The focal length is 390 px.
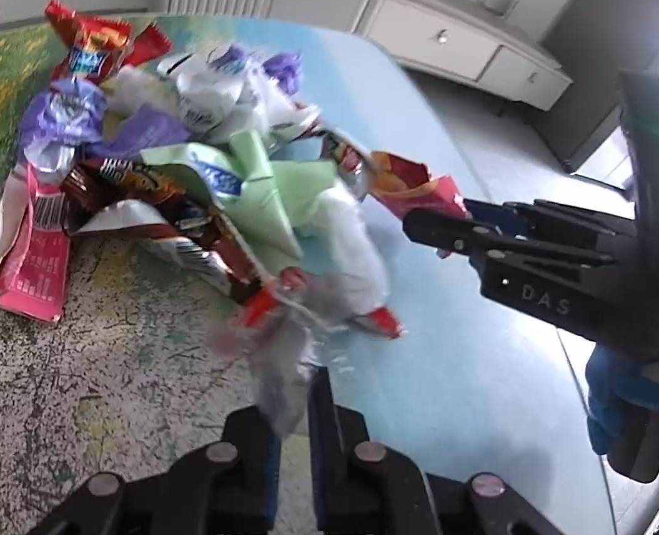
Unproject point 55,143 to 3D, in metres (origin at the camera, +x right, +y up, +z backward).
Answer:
(-0.133, 0.063, -0.146)

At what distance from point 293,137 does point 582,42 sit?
6.783 ft

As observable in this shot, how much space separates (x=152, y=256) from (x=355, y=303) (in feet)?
0.33

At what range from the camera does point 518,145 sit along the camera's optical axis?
1557 mm

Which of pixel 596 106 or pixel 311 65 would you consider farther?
pixel 596 106

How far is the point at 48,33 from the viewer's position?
234mm

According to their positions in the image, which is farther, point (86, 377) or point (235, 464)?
point (86, 377)

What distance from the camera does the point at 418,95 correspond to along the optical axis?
354mm

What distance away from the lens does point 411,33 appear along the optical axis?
1.13 metres

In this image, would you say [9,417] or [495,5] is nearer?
[9,417]

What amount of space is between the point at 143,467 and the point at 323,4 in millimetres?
1209

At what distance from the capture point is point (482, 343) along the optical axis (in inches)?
8.56

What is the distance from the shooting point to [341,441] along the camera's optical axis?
0.09m

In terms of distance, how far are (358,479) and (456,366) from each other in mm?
142

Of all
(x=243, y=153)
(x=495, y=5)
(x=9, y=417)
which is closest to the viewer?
(x=9, y=417)

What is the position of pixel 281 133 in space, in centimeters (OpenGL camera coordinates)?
(-2.5, 7.1, -19.5)

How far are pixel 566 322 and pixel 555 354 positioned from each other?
14.4 cm

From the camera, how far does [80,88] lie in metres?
0.15

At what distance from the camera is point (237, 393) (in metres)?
0.15

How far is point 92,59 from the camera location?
0.18 metres

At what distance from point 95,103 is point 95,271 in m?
0.09

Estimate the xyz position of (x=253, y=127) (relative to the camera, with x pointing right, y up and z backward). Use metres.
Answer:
(-0.037, 0.071, -0.184)

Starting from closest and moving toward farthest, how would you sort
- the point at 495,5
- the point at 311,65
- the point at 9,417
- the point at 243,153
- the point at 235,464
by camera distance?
1. the point at 235,464
2. the point at 9,417
3. the point at 243,153
4. the point at 311,65
5. the point at 495,5
